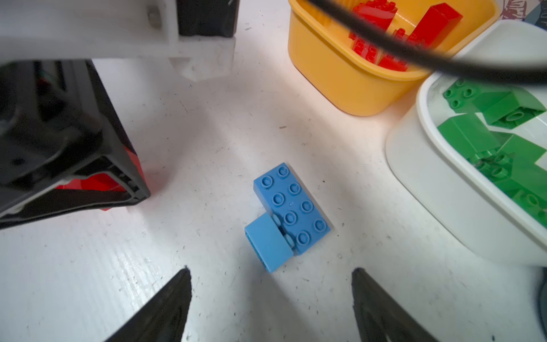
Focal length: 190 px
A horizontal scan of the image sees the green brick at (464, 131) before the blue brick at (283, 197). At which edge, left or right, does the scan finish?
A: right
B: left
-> B
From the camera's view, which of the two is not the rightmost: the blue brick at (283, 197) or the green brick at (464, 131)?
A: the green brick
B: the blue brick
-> B
